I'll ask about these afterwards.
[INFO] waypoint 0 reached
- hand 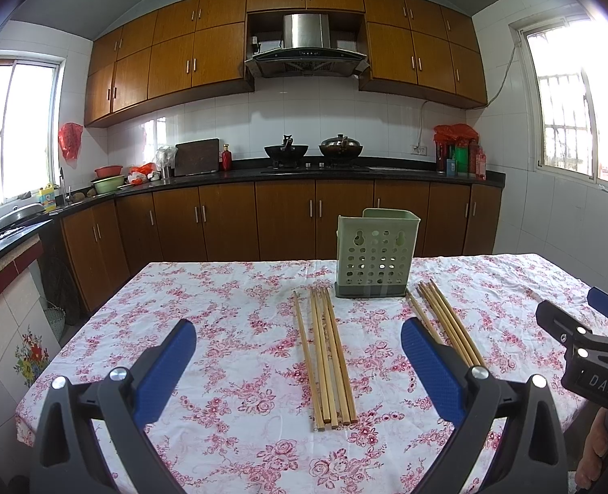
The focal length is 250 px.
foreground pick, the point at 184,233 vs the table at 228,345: table at 228,345
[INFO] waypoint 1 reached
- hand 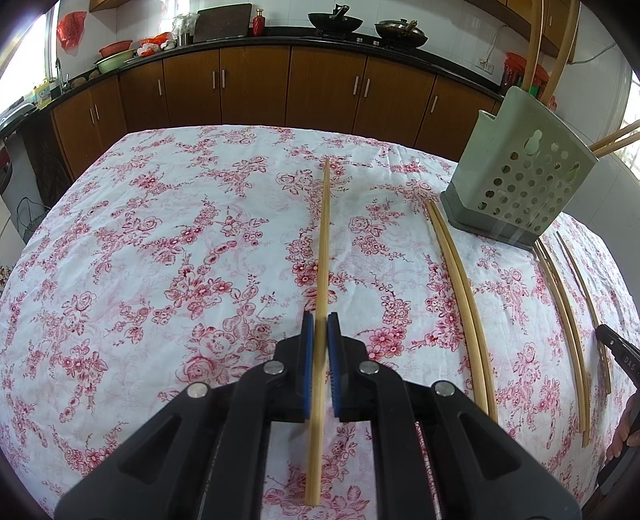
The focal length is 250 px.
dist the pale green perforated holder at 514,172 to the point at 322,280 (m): 0.18
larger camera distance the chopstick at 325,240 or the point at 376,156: point at 376,156
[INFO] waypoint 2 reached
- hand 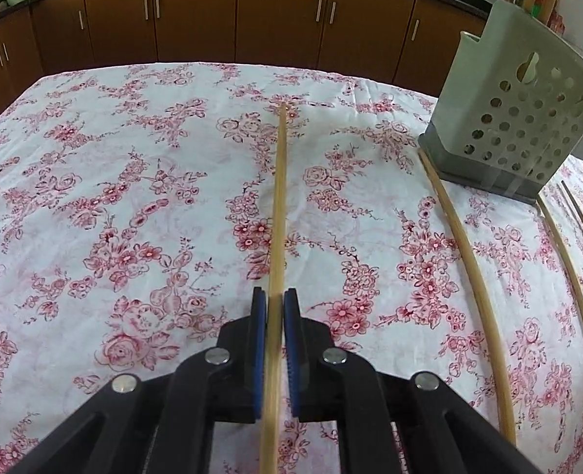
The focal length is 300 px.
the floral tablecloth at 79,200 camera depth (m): 0.15
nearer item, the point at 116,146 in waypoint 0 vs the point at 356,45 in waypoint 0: point at 356,45 in waypoint 0
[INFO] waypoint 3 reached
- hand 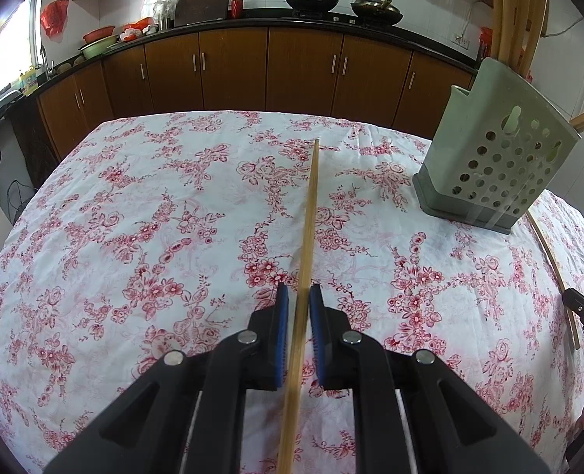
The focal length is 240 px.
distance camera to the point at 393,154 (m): 0.24
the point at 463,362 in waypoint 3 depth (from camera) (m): 0.11
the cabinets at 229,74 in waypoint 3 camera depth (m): 1.06
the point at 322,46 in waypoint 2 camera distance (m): 1.13
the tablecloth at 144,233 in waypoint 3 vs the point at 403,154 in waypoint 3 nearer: tablecloth at 144,233 in waypoint 3
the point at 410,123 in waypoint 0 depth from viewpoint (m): 1.89
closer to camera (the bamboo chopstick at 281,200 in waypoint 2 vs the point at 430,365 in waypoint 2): point at 430,365 in waypoint 2
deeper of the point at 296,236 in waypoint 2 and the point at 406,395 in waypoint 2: point at 296,236 in waypoint 2
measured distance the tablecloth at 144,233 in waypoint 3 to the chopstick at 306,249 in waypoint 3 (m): 0.12
